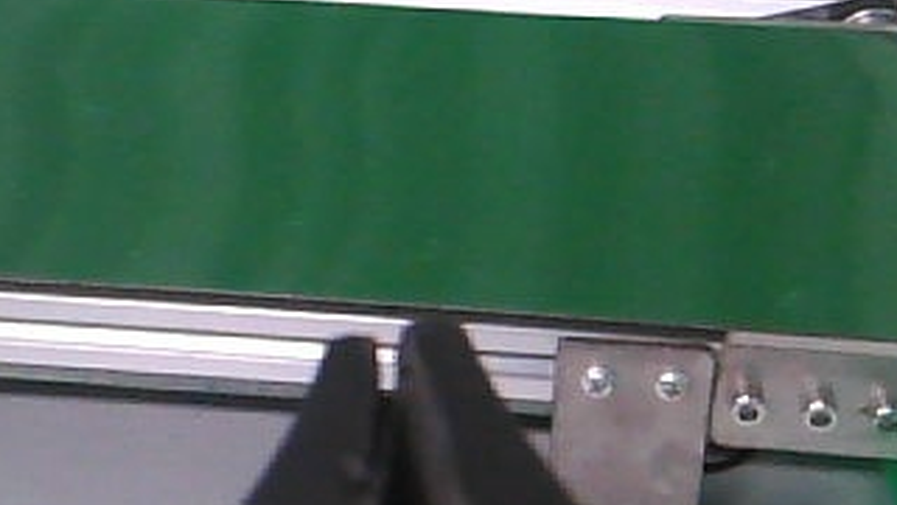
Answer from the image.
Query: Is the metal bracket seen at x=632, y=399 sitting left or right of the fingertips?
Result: Right!
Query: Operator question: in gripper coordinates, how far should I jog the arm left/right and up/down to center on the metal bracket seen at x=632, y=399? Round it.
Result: Move the gripper 2 in to the right and 4 in down.
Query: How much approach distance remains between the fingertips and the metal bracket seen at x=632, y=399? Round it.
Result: 6 in from the fingertips.
